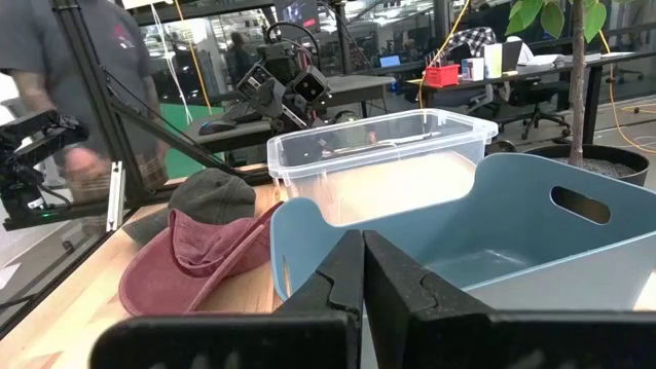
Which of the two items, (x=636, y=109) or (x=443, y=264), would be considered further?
(x=636, y=109)

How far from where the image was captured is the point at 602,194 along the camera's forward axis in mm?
276

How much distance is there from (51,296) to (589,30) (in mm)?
724

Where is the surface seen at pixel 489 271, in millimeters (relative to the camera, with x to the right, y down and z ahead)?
(178, 96, 362)

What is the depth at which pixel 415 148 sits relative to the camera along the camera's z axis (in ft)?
1.114

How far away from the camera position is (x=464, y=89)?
252.7 centimetres

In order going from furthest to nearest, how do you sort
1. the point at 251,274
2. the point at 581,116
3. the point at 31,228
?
the point at 31,228, the point at 251,274, the point at 581,116

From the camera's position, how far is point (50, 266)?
0.549m

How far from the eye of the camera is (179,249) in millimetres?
460

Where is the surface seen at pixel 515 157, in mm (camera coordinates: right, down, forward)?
(198, -28, 346)

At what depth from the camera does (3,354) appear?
372mm

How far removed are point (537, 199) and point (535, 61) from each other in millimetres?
3209

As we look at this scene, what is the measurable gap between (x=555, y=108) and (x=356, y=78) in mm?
3302

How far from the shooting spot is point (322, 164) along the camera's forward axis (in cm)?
33.7

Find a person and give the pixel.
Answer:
(71, 93)

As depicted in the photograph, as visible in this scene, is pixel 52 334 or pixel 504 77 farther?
pixel 504 77

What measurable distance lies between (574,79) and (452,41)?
10.691 feet

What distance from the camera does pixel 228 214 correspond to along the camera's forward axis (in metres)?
0.572
